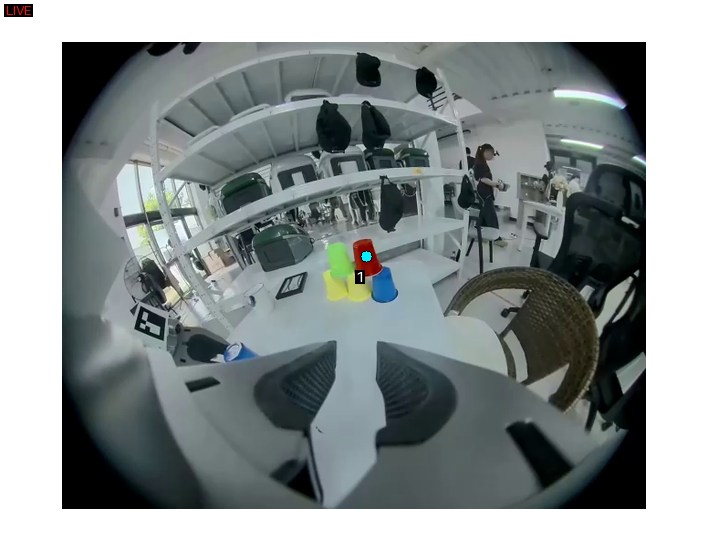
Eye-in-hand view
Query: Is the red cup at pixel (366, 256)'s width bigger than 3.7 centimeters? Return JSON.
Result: {"value": true}
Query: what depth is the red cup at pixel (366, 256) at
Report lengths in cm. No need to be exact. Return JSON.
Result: {"value_cm": 32}
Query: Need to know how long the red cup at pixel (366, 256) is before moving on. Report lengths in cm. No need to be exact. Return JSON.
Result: {"value_cm": 9}
